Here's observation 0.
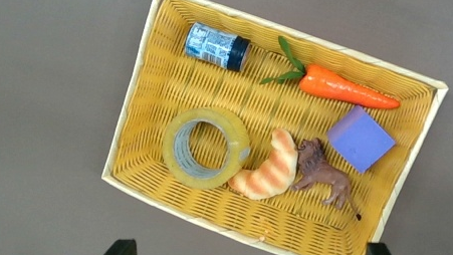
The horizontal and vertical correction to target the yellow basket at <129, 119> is 19.4 cm left and 0.3 cm up.
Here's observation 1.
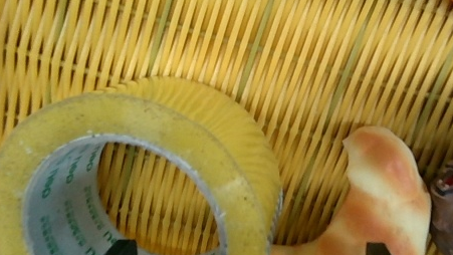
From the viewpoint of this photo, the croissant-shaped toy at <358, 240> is 17.8 cm away.
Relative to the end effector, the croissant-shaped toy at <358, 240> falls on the right.
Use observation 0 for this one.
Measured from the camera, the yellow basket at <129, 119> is 53.3 cm away.
